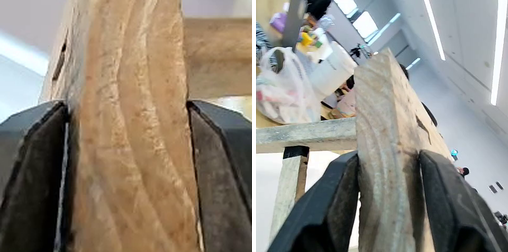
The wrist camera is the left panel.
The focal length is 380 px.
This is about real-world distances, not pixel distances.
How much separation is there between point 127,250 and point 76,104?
0.03 metres

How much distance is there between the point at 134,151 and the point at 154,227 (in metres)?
0.02

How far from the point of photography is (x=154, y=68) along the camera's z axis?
95mm

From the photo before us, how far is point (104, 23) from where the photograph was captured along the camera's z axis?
100 mm

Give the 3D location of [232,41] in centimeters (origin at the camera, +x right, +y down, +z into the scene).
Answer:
(3.6, -2.9, 13.0)

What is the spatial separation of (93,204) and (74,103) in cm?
2.5

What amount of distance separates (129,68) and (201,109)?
2.0cm

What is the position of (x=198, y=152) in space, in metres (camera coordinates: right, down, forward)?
(0.016, 0.006, 0.084)

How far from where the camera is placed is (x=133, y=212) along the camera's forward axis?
79mm

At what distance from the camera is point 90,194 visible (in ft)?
0.26

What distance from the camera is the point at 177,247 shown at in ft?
0.25

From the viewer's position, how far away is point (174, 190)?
0.08m

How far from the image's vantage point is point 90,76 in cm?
9.2

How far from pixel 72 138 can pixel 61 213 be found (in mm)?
16

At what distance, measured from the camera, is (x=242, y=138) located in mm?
73

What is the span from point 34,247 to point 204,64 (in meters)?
0.08

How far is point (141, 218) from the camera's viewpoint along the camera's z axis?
0.260 feet

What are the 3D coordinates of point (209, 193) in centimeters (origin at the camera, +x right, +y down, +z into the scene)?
(1.6, 1.3, 7.6)
